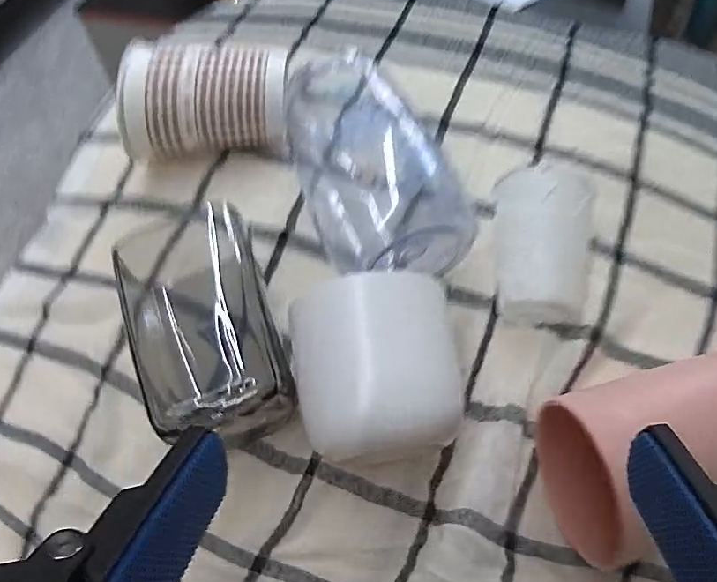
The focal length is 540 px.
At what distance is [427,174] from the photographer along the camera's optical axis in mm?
224

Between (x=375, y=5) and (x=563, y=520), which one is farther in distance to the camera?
(x=375, y=5)

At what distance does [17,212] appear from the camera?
96.4 centimetres

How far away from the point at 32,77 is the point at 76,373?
4.281 feet

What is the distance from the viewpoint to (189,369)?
204 mm

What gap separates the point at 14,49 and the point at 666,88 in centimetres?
164.4

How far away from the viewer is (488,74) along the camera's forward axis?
32.9 cm

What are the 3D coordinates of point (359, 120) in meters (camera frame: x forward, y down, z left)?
(0.240, -0.078, 0.001)

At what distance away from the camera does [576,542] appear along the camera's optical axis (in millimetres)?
200

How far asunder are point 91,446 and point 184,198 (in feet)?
0.486

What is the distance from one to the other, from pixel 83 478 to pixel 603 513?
0.807 ft

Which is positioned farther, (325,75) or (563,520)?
(325,75)

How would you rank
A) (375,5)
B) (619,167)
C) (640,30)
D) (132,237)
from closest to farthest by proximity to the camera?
(132,237) < (619,167) < (375,5) < (640,30)

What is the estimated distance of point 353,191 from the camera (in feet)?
0.758

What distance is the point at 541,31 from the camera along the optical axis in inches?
13.62

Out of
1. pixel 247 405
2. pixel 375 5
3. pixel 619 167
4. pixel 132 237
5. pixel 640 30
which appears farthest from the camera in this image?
pixel 640 30

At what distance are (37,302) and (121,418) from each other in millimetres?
97

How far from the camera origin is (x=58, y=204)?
31.5cm

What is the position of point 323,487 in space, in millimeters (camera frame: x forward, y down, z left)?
(231, 87, 17)

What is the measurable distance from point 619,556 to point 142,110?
0.991ft

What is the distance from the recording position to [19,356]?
0.270 metres

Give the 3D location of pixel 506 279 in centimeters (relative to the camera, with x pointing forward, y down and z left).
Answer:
(23.6, -0.5, -6.6)
